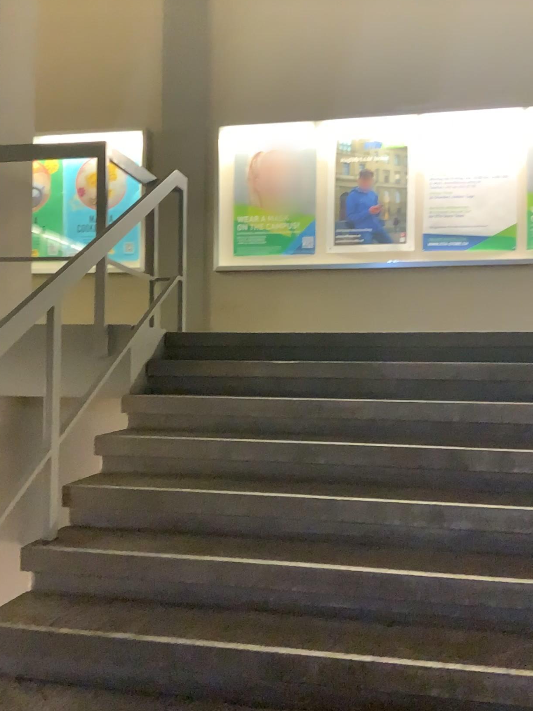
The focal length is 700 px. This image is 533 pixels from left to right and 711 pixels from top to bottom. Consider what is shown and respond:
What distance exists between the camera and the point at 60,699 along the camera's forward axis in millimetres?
1999

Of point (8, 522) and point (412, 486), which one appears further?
point (8, 522)

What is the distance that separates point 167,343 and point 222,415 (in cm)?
92

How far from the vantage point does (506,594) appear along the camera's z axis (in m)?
2.16

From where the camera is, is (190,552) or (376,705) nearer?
(376,705)

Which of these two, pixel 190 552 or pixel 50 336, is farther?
pixel 50 336

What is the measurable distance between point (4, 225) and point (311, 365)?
1.76 meters

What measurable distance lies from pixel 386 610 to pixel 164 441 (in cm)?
132

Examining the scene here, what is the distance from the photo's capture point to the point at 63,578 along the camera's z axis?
2.39 m

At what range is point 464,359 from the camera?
11.1 ft

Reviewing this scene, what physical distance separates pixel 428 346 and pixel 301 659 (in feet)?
6.63

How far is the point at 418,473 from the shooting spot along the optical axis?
2.69 meters

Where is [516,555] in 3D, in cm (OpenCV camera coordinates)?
(82, 65, 228)

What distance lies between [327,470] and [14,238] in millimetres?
2115

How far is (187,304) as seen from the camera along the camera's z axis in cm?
407

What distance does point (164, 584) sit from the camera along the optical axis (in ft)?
7.63

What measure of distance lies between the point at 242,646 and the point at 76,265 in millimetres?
1573

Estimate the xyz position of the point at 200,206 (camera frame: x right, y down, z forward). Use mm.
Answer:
(-385, -867, 4032)

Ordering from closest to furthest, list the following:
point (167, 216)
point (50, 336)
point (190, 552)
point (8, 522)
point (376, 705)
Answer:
point (376, 705)
point (190, 552)
point (50, 336)
point (8, 522)
point (167, 216)

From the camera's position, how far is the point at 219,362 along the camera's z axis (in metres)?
3.59

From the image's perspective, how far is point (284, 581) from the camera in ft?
7.50

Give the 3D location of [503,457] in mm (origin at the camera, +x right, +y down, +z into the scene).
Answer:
(923, 397, 2719)

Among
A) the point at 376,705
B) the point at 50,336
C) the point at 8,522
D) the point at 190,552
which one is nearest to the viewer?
the point at 376,705
